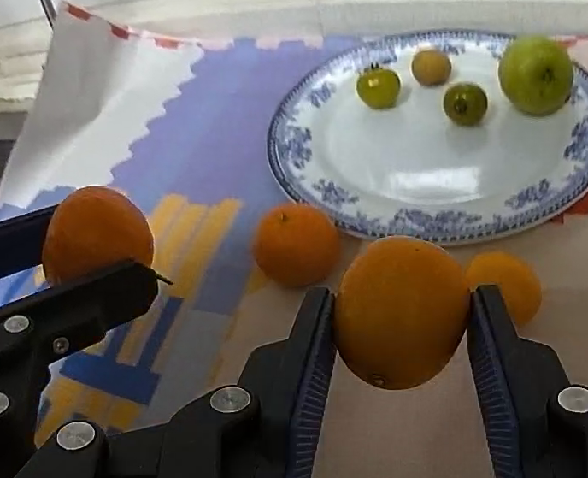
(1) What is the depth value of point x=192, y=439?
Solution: 7.4cm
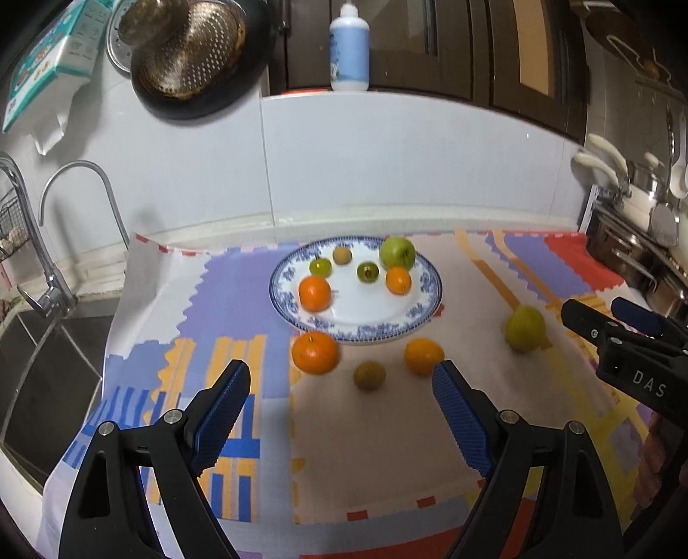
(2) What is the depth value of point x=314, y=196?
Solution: 39.2cm
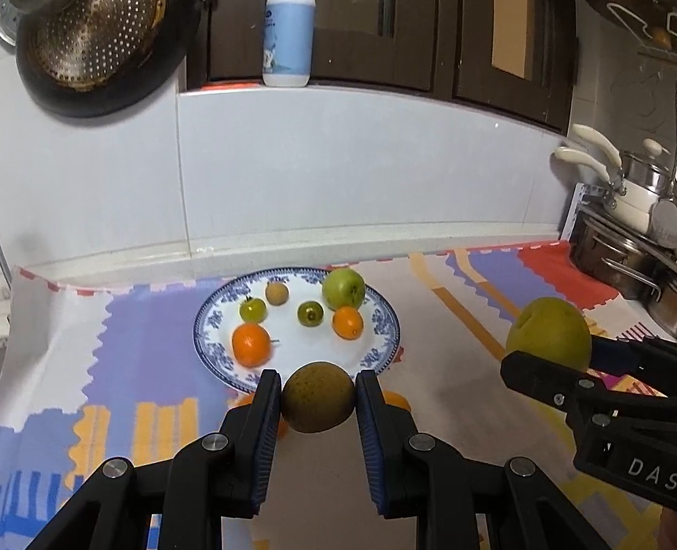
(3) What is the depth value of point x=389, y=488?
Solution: 6.4cm
